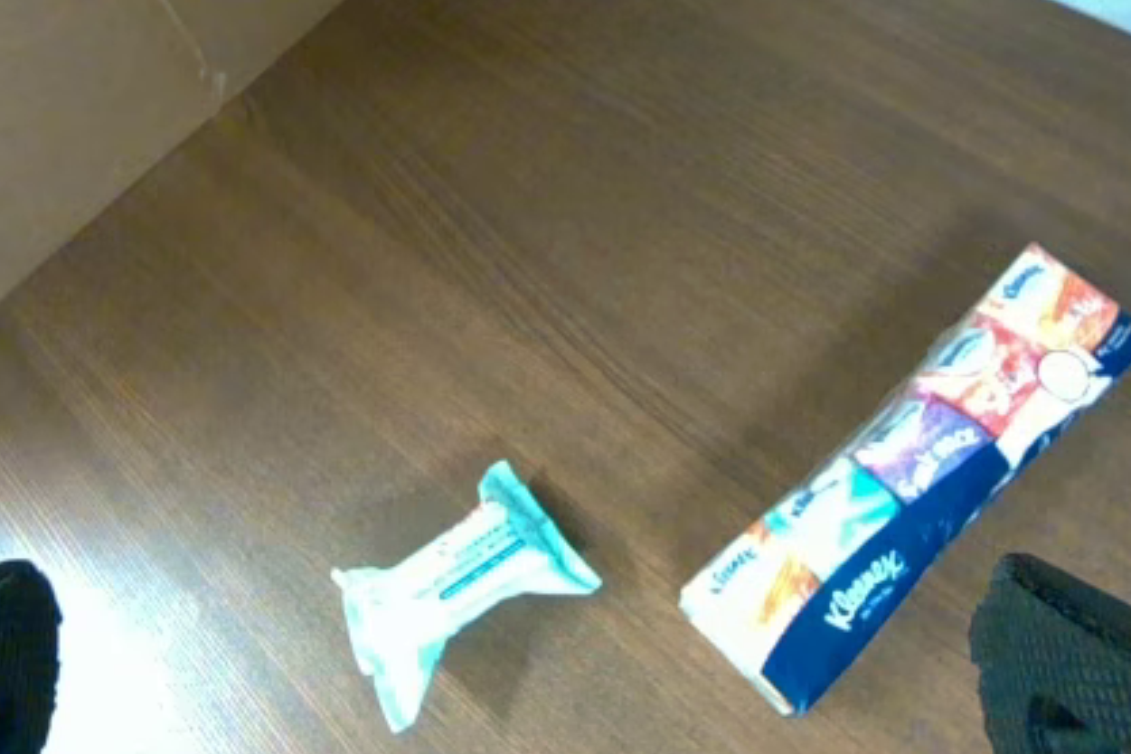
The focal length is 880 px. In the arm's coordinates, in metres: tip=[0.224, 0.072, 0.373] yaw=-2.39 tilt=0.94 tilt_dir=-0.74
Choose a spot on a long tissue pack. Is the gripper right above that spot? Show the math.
Long tissue pack: pixel (915, 481)
Where the gripper would land: (626, 724)
Gap right in the image ≈ 0.141 m
Gap up in the image ≈ 0.102 m
Image right, in the arm's axes = (cos(yaw), sin(yaw)) = (cos(-2.39), sin(-2.39)) = (-0.731, -0.683)
Image up, in the arm's axes = (-sin(yaw), cos(yaw)) = (0.683, -0.731)
Move = gap right × image right + gap up × image up = 0.141 × (-0.731, -0.683) + 0.102 × (0.683, -0.731) = (-0.033, -0.171) m
Target = tip + move = (0.224, 0.072) + (-0.033, -0.171) = (0.191, -0.099) m
Length of the move = √((-0.033)² + (-0.171)²) = 0.174 m
Lined up (within 0.02 m)? 0.174 ≥ 0.02, so no
